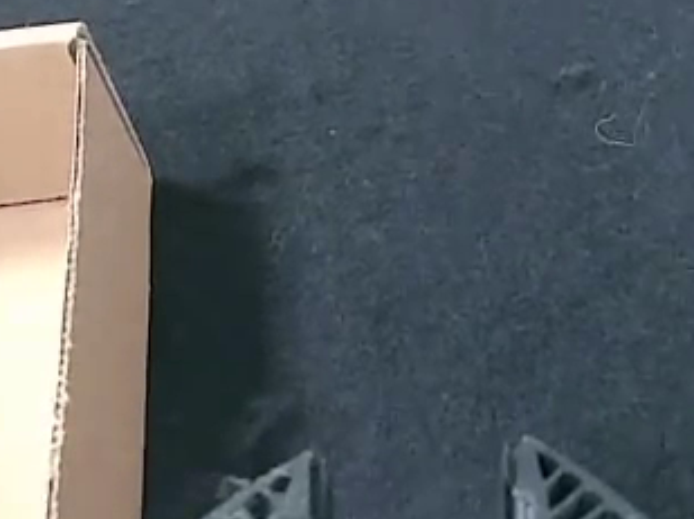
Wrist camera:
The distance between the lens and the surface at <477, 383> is 22.3 cm.
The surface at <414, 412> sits 22.2 cm from the camera.
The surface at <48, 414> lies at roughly 23.5 cm from the camera.
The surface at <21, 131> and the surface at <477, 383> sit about 12.3 cm from each other.
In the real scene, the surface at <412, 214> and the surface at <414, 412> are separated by 5.4 cm, point to point.
